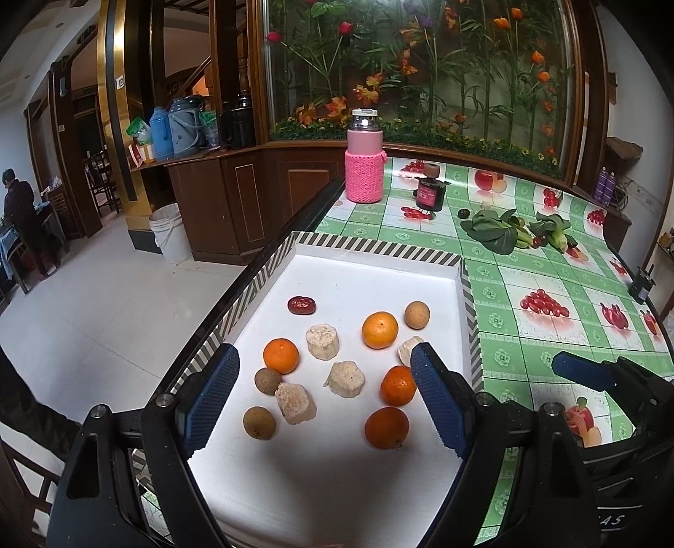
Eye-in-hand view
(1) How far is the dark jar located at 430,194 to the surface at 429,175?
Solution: about 3.7 centimetres
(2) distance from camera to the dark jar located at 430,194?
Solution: about 45.7 centimetres
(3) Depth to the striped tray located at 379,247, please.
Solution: about 31.7 centimetres
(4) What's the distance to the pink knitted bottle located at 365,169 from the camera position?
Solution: about 45.3 centimetres
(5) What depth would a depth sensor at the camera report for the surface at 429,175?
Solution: about 44.5 centimetres
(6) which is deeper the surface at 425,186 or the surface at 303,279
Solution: the surface at 425,186
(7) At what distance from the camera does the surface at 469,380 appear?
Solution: about 18.2 centimetres
